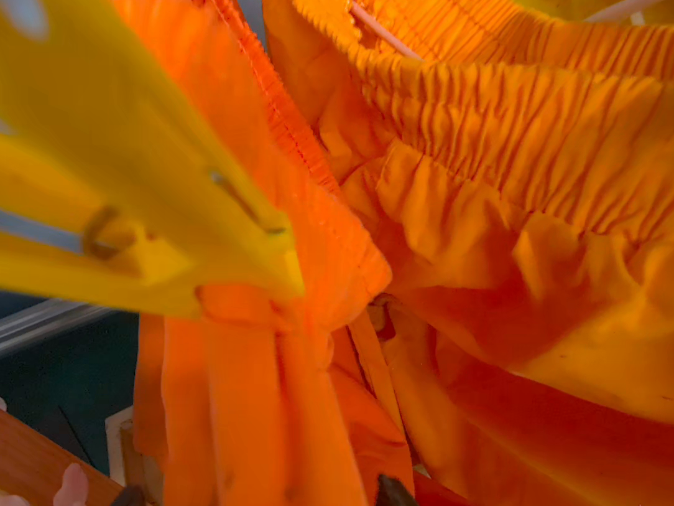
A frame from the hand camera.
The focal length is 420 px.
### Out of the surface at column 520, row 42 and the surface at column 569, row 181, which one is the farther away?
the surface at column 520, row 42

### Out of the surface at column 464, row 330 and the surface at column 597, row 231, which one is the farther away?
the surface at column 464, row 330

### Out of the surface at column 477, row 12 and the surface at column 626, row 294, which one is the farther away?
the surface at column 477, row 12

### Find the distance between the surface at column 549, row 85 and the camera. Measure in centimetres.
approx. 13.7 centimetres

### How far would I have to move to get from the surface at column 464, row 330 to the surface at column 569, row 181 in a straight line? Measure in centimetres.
approx. 7.6 centimetres

